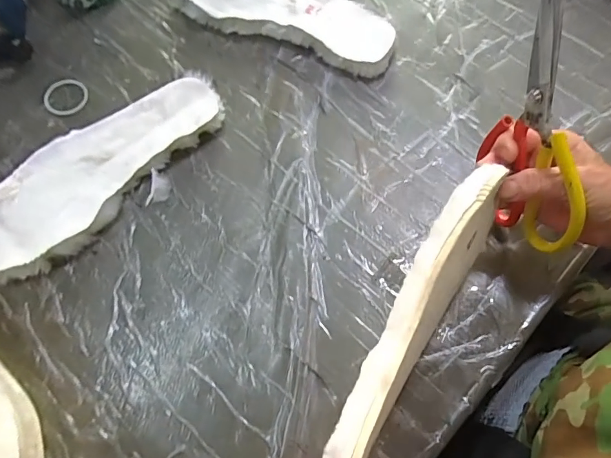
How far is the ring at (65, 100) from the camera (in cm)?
43.6
